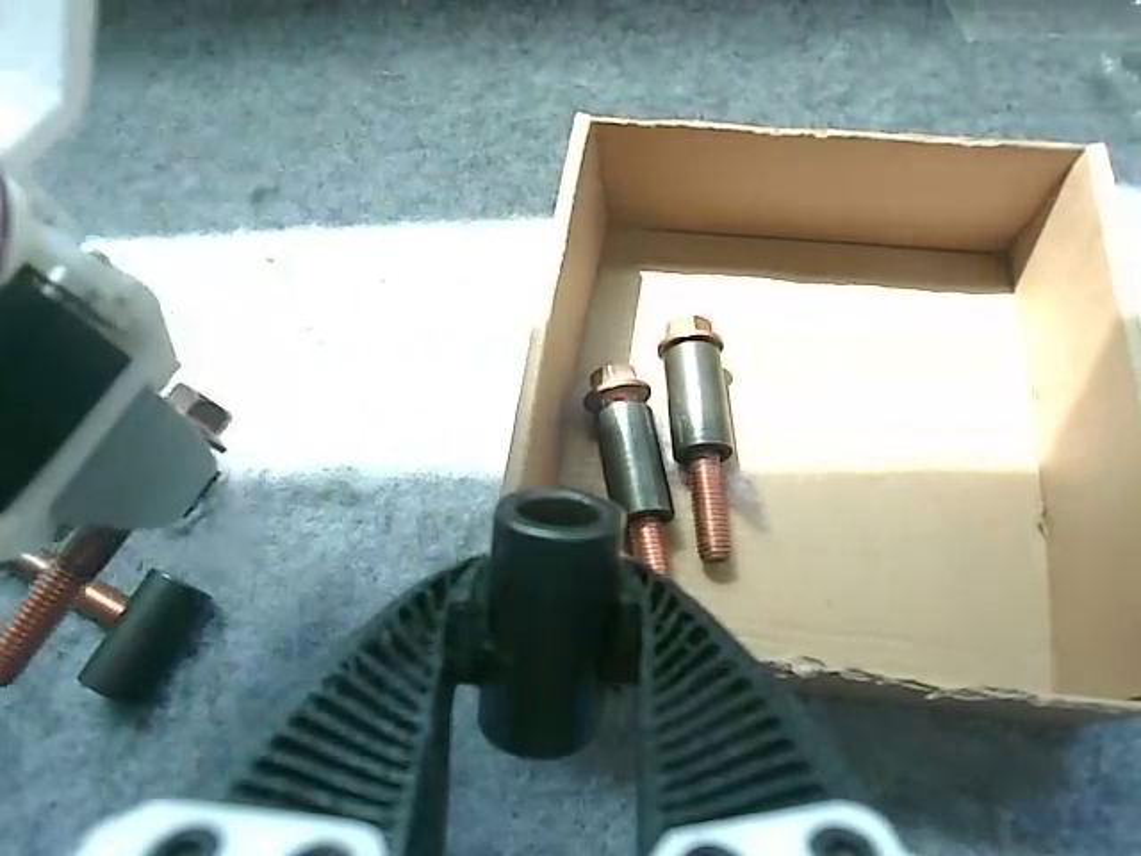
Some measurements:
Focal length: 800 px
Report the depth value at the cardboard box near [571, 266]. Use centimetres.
approximately 23.1 centimetres
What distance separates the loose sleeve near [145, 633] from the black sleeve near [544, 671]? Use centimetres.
approximately 15.5 centimetres
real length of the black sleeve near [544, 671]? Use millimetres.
approximately 39 millimetres
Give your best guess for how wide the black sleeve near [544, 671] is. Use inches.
approximately 0.7 inches
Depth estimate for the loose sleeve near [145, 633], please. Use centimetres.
approximately 21.7 centimetres
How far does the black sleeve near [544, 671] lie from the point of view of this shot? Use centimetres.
approximately 11.3 centimetres
